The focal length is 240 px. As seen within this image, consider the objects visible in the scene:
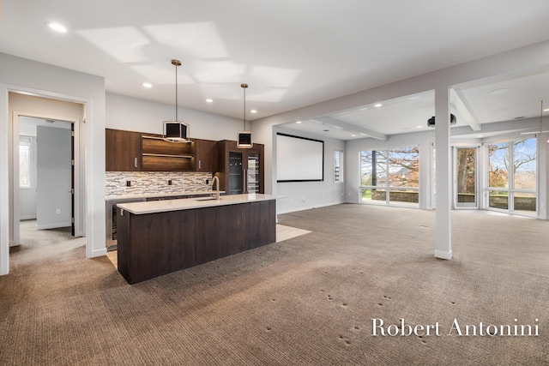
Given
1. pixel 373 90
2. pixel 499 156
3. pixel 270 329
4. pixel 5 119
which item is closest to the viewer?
pixel 270 329

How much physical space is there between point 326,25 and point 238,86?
2079 mm

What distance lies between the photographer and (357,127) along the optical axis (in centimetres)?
779

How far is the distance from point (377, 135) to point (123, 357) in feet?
30.6

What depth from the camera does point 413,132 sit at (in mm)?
8969

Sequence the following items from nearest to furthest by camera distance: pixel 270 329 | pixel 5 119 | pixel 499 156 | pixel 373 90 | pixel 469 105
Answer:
pixel 270 329, pixel 5 119, pixel 373 90, pixel 469 105, pixel 499 156

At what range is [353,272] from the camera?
3.09 metres

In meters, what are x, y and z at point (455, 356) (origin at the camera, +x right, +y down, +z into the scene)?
(1.24, 1.18, 1.67)

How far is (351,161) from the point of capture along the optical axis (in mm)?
10742

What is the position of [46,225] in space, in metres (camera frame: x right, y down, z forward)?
(-5.36, 1.01, 5.75)

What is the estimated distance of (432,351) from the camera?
1.71m

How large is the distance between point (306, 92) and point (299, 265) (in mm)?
3138

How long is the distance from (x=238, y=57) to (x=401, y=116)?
4977 millimetres

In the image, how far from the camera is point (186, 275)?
3018mm

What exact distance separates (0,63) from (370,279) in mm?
5307

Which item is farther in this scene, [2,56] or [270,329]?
[2,56]

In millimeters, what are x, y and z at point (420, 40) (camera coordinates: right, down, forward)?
(1725, -1679, 2881)

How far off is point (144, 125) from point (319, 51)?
3.85m

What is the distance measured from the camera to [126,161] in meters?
4.61

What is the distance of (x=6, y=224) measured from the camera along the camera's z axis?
10.3 feet

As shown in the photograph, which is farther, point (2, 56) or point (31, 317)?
point (2, 56)

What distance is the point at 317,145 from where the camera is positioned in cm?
934

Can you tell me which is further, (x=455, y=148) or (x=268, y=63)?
(x=455, y=148)
